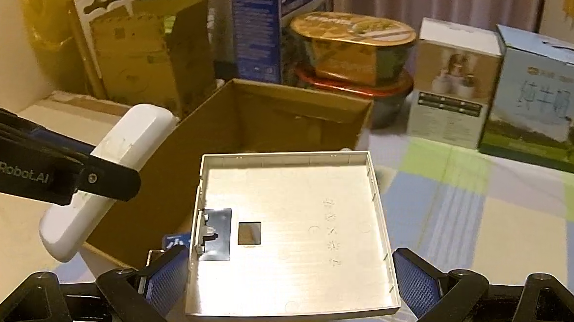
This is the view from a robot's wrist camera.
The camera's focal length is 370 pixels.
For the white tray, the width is 3.2 inches.
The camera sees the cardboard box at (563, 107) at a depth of 18.3 inches.
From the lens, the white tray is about 5.6 inches away.
